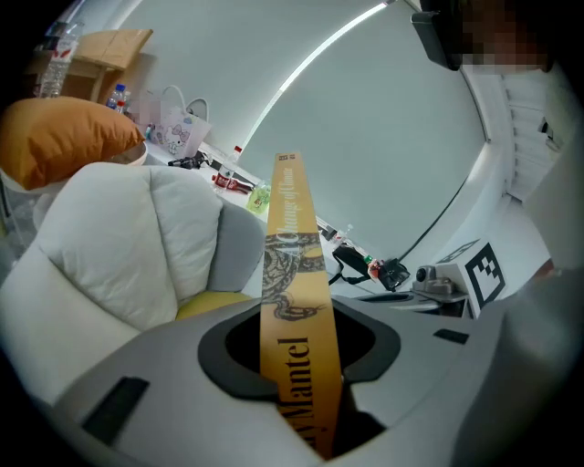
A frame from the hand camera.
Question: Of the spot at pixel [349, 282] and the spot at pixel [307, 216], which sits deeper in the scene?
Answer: Probably the spot at pixel [349, 282].

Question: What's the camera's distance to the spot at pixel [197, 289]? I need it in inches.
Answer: Somewhere near 14.1 in.

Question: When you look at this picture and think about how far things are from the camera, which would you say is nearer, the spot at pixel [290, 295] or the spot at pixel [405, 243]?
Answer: The spot at pixel [290, 295], it seems.

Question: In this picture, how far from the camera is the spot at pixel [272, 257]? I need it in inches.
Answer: I'd say 3.5 in.

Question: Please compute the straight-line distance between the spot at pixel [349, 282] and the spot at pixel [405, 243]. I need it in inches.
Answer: They're about 31.8 in apart.

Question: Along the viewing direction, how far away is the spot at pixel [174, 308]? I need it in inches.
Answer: Depth: 10.7 in.

